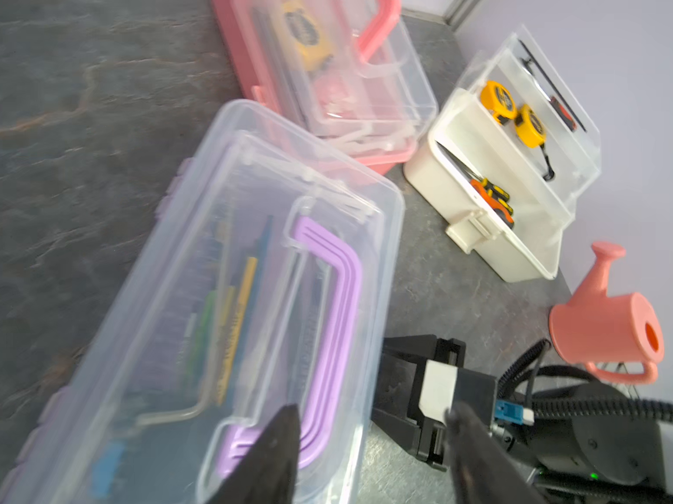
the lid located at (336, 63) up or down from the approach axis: Up.
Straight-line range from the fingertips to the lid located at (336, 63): 254 mm.
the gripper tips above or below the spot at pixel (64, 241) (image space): Below.
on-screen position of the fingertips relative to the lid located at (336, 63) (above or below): Below.
